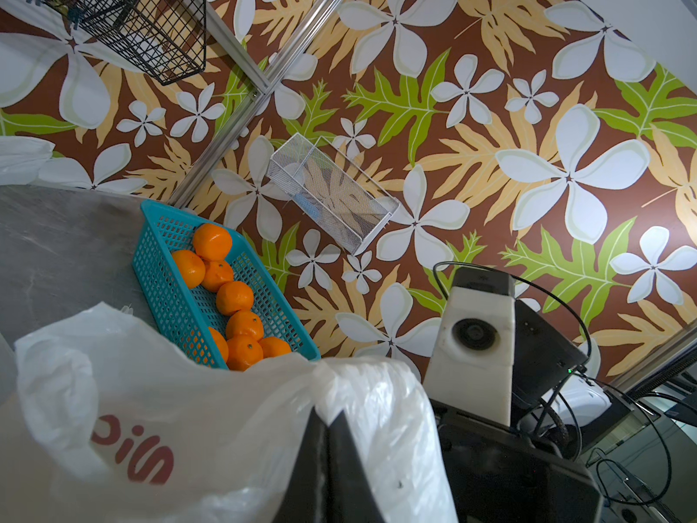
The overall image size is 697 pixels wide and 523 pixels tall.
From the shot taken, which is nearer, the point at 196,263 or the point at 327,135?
the point at 196,263

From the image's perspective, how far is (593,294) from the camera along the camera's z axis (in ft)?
2.157

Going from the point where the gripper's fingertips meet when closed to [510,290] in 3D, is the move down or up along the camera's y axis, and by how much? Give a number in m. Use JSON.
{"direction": "up", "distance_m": 0.036}

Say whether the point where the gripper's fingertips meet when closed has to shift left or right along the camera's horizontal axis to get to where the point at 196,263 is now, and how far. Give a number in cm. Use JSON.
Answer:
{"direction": "left", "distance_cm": 28.8}

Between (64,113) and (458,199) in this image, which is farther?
(458,199)

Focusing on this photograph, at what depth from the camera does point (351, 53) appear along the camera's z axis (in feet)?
2.344

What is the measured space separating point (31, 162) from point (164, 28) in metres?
0.299

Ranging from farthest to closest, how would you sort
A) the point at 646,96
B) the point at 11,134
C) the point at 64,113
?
the point at 646,96 > the point at 64,113 > the point at 11,134

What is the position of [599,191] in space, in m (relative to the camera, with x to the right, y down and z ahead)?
(0.512, -0.136, 0.645)

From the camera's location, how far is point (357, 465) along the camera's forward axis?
0.229 ft

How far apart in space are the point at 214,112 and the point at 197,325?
0.541m

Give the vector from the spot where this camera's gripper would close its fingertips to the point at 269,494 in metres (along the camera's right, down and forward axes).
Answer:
(-0.017, 0.017, -0.007)

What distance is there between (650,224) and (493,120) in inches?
14.26

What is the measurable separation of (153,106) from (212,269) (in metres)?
0.325

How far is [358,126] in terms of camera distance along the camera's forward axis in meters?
0.718

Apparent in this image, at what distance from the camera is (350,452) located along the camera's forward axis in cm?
7.4

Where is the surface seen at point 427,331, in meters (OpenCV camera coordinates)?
(0.183, 0.156, 0.716)

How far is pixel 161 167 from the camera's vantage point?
67.4cm

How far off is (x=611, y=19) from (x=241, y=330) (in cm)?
93.0

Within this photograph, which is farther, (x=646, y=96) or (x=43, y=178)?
(x=646, y=96)

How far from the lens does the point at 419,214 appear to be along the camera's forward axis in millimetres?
705

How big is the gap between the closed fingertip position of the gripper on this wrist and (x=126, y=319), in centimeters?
12.0

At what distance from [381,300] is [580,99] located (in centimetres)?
57.1

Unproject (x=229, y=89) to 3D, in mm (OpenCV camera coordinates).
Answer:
(-286, -383, 672)

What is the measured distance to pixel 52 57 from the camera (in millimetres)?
375

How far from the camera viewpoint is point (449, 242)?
0.697 metres

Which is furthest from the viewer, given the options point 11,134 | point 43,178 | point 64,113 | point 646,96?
point 646,96
